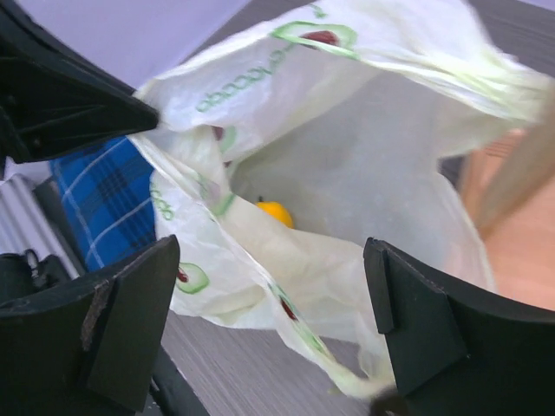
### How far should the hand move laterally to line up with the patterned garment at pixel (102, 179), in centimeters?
Left by 23.6 centimeters.

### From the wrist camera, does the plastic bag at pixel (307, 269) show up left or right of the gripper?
Right.

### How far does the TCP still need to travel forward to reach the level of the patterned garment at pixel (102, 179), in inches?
Roughly 9.3 inches.

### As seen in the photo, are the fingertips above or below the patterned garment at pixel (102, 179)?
Below.

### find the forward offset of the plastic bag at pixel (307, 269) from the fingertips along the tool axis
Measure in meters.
Roughly 0.059 meters.

